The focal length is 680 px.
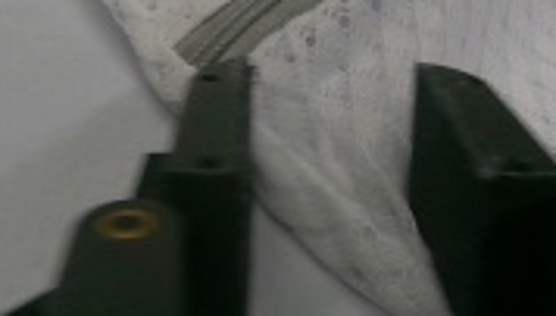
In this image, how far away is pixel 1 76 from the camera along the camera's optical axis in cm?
13.4

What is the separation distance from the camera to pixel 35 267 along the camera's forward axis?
126 millimetres

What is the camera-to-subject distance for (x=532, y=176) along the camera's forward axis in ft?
0.26

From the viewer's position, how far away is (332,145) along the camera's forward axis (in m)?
0.12

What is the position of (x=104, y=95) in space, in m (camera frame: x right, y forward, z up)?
(-0.035, 0.136, 0.013)

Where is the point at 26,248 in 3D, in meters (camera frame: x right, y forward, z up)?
(-0.047, 0.127, -0.017)

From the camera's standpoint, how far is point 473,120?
90mm

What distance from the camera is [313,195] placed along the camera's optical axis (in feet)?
0.37

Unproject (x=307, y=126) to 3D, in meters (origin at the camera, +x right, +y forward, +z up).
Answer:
(0.005, 0.118, 0.006)

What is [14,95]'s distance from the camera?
0.13 meters

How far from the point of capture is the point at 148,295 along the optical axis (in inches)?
2.49

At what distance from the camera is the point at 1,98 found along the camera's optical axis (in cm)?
13.3
